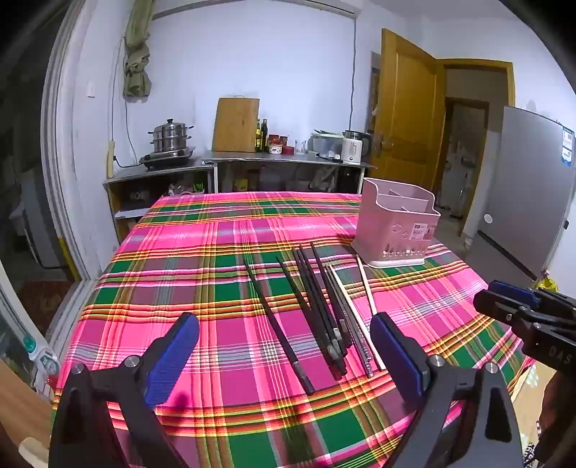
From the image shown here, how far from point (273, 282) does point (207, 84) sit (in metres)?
1.711

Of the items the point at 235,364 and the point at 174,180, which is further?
the point at 174,180

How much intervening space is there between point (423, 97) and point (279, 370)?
2.182 meters

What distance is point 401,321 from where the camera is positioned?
26.4 centimetres

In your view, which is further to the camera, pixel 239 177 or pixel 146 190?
pixel 239 177

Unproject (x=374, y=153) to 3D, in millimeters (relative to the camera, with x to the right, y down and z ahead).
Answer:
(686, -751, 1479)

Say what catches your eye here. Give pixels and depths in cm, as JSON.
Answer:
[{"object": "plaid-covered worktop", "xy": [187, 274], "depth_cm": 32.0}]

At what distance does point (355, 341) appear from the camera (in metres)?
0.238

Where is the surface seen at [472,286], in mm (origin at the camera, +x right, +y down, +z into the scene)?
(392, 72, 336)

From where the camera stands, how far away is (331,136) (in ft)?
4.801

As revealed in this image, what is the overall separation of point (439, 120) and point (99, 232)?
9.450 feet

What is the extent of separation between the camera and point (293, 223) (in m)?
0.501

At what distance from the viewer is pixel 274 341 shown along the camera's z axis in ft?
0.777

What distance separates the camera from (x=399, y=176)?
1645 millimetres

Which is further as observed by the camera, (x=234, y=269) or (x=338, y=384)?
(x=234, y=269)

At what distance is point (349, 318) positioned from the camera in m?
0.269

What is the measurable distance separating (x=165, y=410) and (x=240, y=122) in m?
1.720

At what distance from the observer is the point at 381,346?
9.2cm
